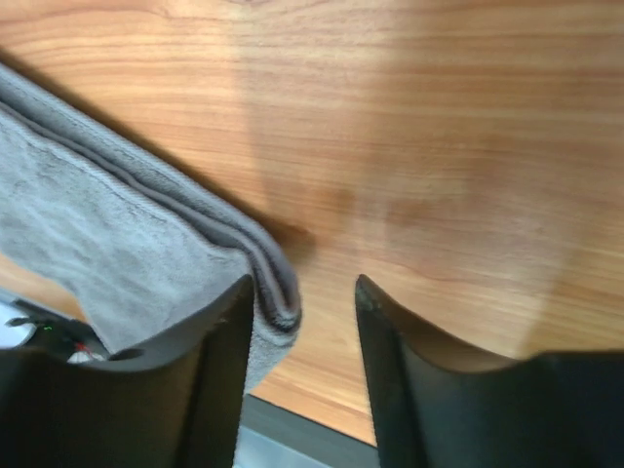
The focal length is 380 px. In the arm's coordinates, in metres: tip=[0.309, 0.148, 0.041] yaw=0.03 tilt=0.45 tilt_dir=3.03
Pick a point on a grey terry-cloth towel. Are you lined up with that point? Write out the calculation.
Grey terry-cloth towel: pixel (98, 216)
Where the gripper would land: (331, 240)
Offset right in the image ≈ -0.124 m
Offset up in the image ≈ -0.016 m, after correcting for the viewing angle (in raw pixels, the point is above the landing spot)
Image right, in the arm's axes = (cos(yaw), sin(yaw)) = (cos(0.03), sin(0.03)) = (1.000, 0.030)
Image up, in the arm's axes = (-sin(yaw), cos(yaw)) = (-0.030, 1.000)
Move = offset right * image right + offset up * image up = -0.124 * (1.000, 0.030) + (-0.016) * (-0.030, 1.000) = (-0.124, -0.020) m
Goal = tip + move = (0.309, 0.148) + (-0.124, -0.020) = (0.185, 0.128) m
Distance to move = sqrt((-0.124)^2 + (-0.020)^2) = 0.126 m
Lined up (within 0.02 m)? 0.126 >= 0.02, so no
